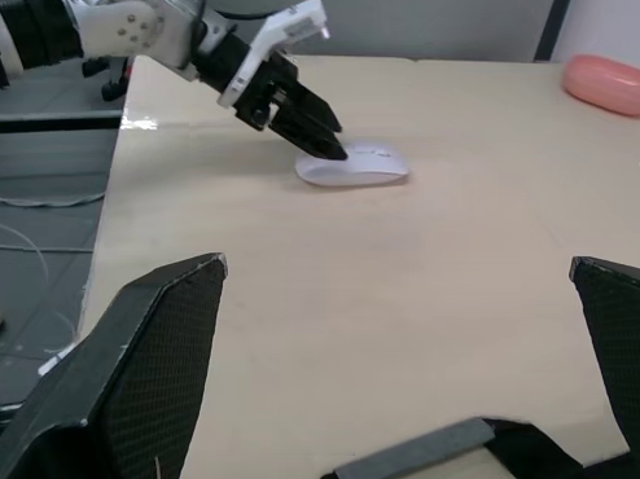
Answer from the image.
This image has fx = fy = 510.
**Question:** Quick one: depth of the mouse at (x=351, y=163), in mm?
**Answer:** 487 millimeters

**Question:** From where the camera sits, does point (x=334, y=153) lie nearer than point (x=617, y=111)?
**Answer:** yes

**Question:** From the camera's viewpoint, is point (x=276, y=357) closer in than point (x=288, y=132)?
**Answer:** yes

